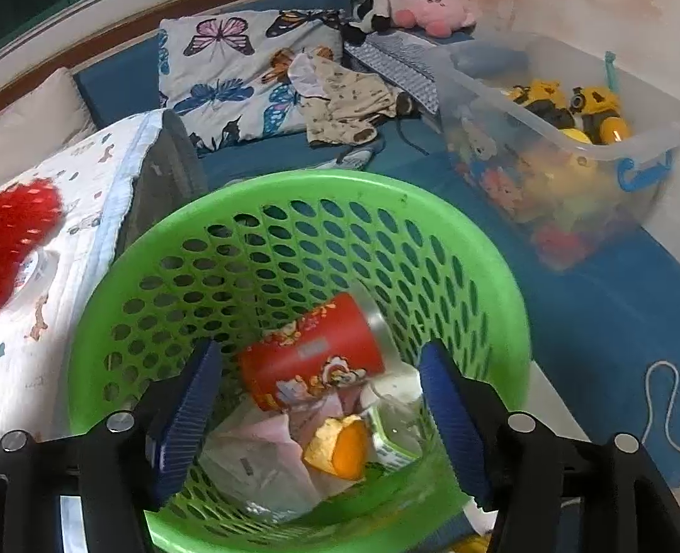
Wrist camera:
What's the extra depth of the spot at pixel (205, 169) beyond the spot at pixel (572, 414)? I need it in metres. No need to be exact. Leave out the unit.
0.56
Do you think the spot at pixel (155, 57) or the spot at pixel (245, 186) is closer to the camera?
spot at pixel (245, 186)
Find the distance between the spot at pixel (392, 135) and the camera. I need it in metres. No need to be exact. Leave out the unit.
0.91
